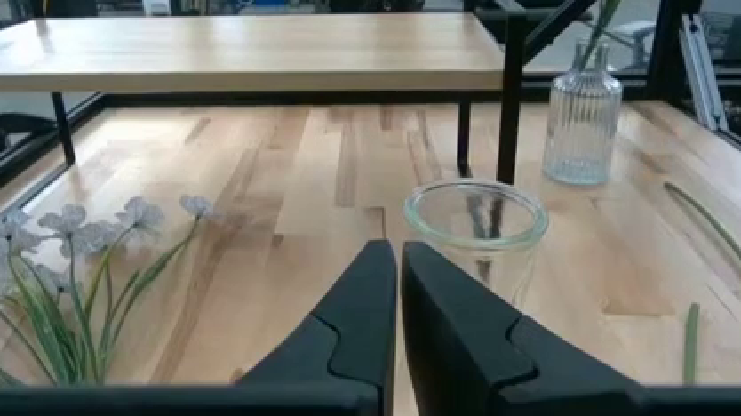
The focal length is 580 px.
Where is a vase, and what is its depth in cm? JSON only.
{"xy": [583, 89], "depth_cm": 52.0}
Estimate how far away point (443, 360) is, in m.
0.074
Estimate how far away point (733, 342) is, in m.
0.347
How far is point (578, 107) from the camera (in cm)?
52.2
